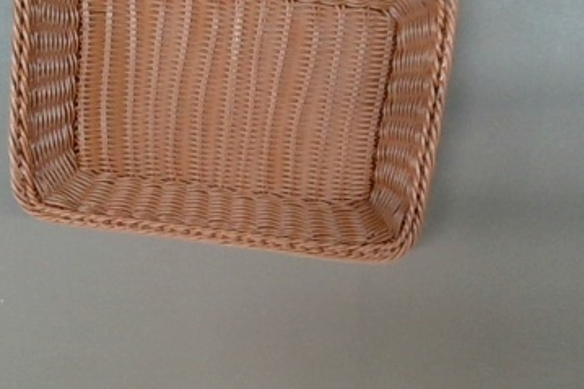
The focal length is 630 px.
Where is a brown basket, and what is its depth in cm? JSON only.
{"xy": [236, 88], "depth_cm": 56.2}
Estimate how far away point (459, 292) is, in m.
0.607
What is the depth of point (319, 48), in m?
0.553
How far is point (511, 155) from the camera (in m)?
0.578
